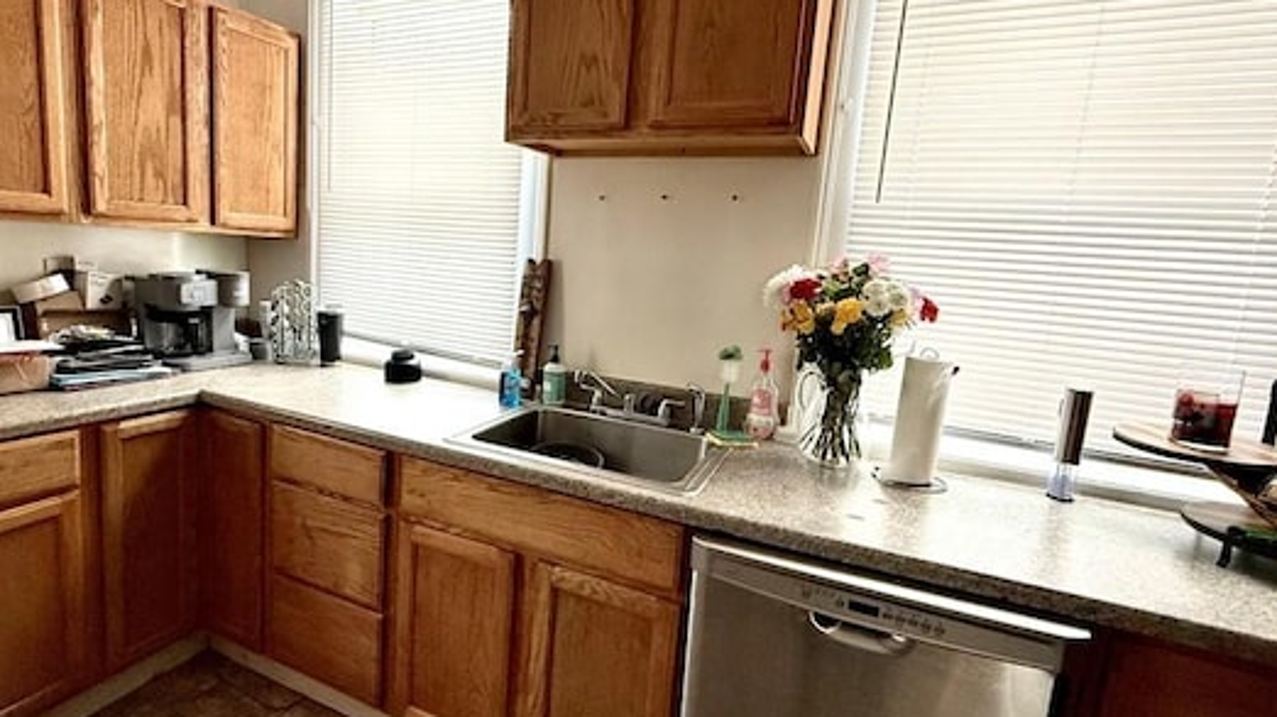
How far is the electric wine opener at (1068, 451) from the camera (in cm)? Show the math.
Opposite edges: (1080, 388), (1058, 501)
Actual size ≈ 25.9 cm
Size in the image = √((1080 - 1058)² + (501 - 388)²) = 115 px
Focal length ≈ 640 px
Depth = focal length × actual size / size in the image = 640 × 25.9 / 115 = 144.1 cm
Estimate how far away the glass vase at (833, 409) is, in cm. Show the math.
Opposite edges: (829, 374), (828, 466)
Actual size ≈ 23.2 cm
Size in the image = √((829 - 828)² + (466 - 374)²) = 92 px
Depth = focal length × actual size / size in the image = 640 × 23.2 / 92 = 161.4 cm
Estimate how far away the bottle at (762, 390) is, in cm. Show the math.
Opposite edges: (772, 349), (760, 442)
Actual size ≈ 26.0 cm
Size in the image = √((772 - 760)² + (442 - 349)²) = 94 px
Depth = focal length × actual size / size in the image = 640 × 26.0 / 94 = 177.0 cm
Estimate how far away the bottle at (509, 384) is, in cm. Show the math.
Opposite edges: (515, 350), (515, 410)
Actual size ≈ 18.7 cm
Size in the image = 410 - 350 = 60 px
Depth = focal length × actual size / size in the image = 640 × 18.7 / 60 = 199.5 cm
